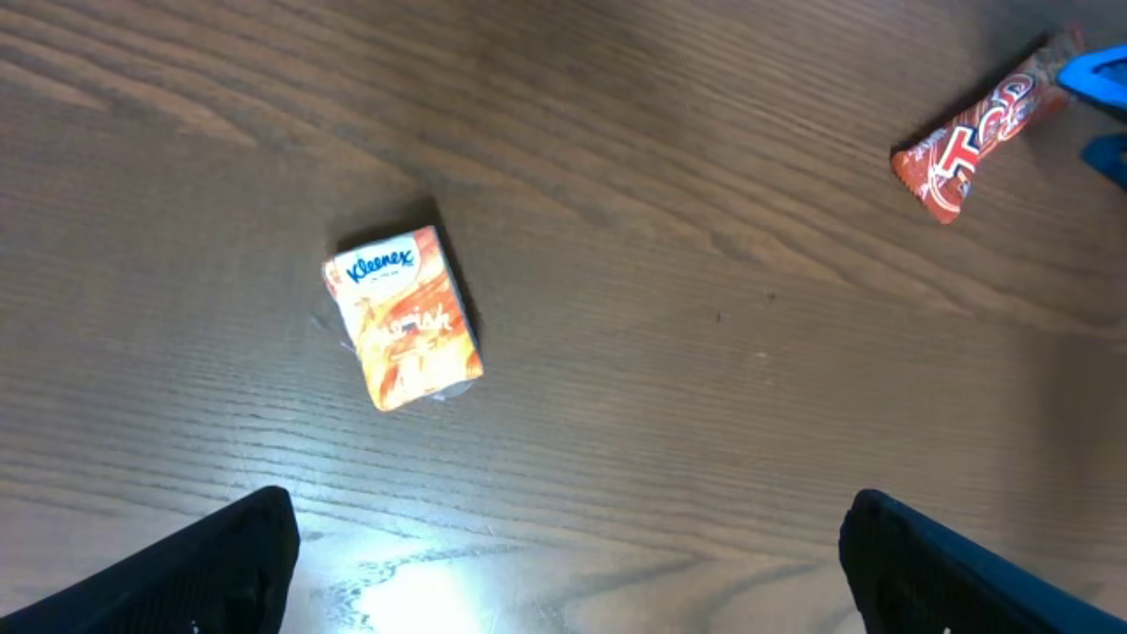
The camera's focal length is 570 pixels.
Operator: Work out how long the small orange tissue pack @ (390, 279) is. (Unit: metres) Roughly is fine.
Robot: approximately 0.07 m
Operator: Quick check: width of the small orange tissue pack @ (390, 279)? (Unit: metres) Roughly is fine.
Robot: approximately 0.05 m
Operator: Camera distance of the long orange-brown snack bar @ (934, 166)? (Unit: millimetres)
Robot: approximately 350 mm
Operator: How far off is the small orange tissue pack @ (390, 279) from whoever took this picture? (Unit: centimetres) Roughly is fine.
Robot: approximately 26 cm
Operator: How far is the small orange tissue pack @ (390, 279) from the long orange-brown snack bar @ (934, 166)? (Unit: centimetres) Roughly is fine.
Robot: approximately 33 cm
